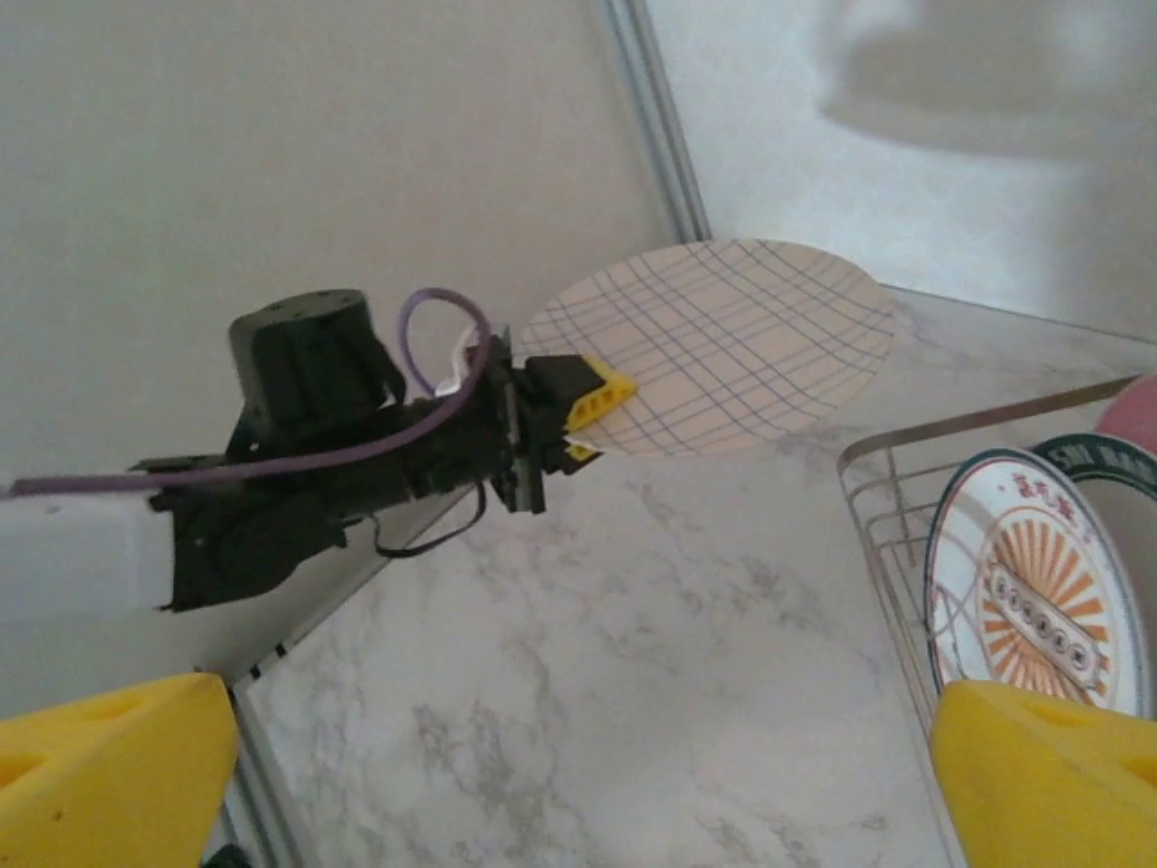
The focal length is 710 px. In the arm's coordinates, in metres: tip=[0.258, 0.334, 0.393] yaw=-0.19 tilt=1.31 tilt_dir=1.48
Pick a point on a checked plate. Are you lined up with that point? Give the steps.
Checked plate: at (724, 344)
Going straight down, the gripper lands: below the image
Error right in the image: about 0.025 m
Error up in the image: about 0.352 m
Image right, in the arm's axes = (cos(yaw), sin(yaw)) = (cos(-0.19), sin(-0.19)) = (0.982, -0.189)
Image up, in the arm's axes = (-sin(yaw), cos(yaw)) = (0.189, 0.982)
Move = error right * image right + error up * image up = 0.025 * (0.982, -0.189) + 0.352 * (0.189, 0.982) = (0.091, 0.341) m
Goal = tip + move = (0.258, 0.334) + (0.091, 0.341) = (0.349, 0.675) m
Distance to move = sqrt(0.091^2 + 0.341^2) = 0.353 m
Lined up (within 0.02 m)? 0.353 >= 0.02, so no
